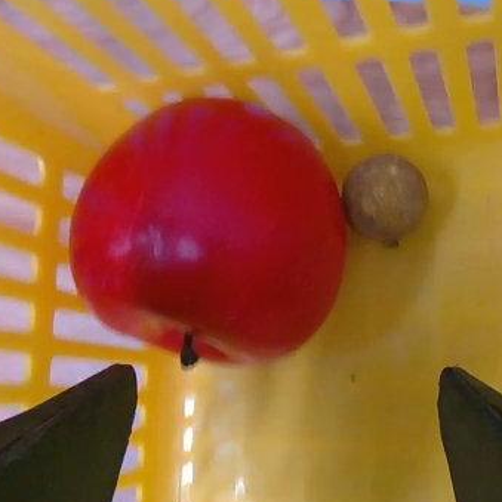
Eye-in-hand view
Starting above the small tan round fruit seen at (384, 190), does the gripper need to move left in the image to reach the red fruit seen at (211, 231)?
yes
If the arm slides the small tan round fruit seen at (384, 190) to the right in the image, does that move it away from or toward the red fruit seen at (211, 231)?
away from
